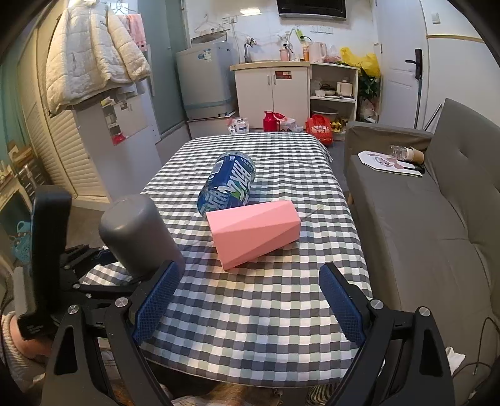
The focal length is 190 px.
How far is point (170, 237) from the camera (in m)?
0.194
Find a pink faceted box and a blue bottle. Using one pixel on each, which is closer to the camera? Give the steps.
Pink faceted box: at (255, 233), depth ≈ 19.1 cm
Blue bottle: at (228, 184), depth ≈ 23.2 cm
Compare the depths: 19.1 < 23.2
Closer: pink faceted box
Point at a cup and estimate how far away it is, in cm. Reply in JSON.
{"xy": [137, 234], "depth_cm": 14.9}
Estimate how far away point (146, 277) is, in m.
0.163
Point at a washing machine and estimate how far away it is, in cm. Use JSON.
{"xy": [205, 84], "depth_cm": 156.5}
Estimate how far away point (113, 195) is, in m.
1.084
